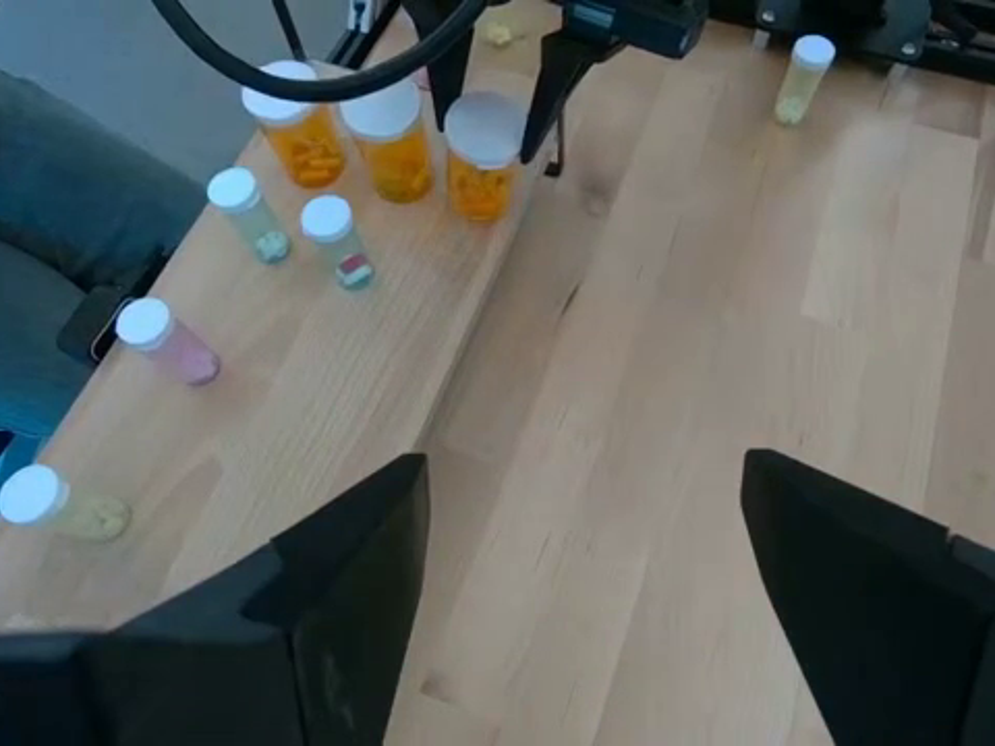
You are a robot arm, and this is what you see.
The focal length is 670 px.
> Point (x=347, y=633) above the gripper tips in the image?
no
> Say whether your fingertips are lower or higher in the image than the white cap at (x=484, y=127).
lower
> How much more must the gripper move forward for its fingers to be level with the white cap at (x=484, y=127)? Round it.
11 inches
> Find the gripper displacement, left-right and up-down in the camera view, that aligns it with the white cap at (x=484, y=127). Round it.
2 inches to the left, 2 inches up
